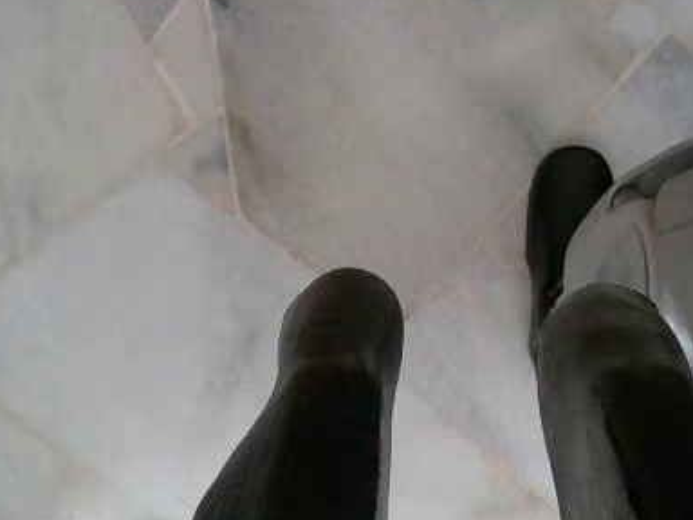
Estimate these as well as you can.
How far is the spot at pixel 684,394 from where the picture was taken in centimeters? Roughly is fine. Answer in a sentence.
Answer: It's roughly 7 centimetres from the lens.
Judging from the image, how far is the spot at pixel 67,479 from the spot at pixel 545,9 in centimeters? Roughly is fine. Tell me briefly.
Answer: approx 61 centimetres
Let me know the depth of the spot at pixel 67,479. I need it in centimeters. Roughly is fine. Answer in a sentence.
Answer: It's roughly 72 centimetres from the lens.
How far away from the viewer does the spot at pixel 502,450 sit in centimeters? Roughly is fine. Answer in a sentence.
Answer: It's 65 centimetres away.
